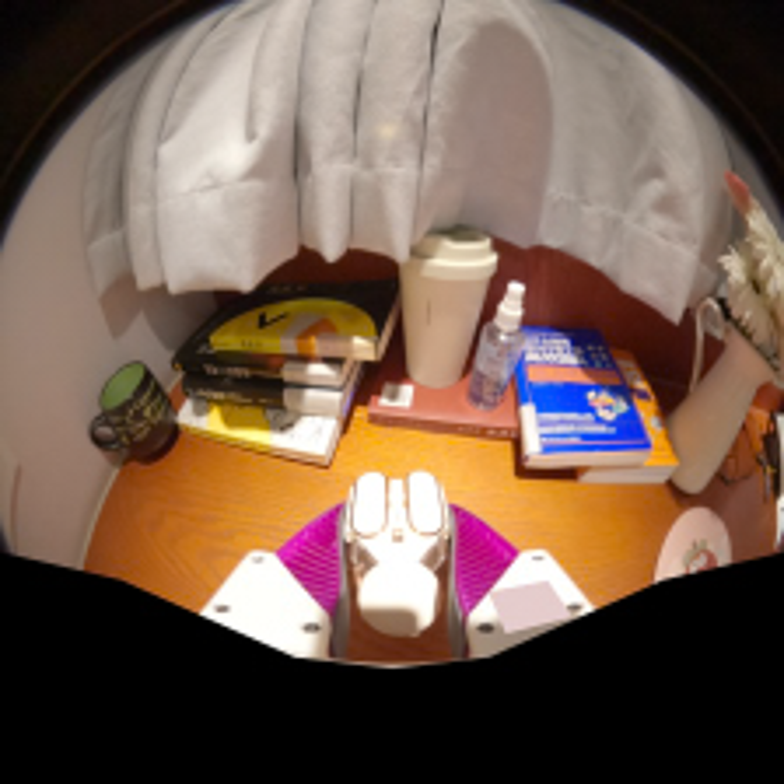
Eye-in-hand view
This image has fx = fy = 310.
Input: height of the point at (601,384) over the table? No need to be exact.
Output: approx. 6 cm
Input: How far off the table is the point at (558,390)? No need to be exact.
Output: approx. 5 cm
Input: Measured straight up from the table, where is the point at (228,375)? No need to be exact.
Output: approx. 6 cm
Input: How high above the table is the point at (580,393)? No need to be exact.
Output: approx. 6 cm
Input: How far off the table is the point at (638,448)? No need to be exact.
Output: approx. 6 cm
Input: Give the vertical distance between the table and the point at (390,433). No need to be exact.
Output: approx. 0 cm
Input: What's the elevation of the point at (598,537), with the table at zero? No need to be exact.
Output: approx. 0 cm
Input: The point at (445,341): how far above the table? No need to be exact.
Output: approx. 9 cm
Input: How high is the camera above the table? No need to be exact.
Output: approx. 26 cm
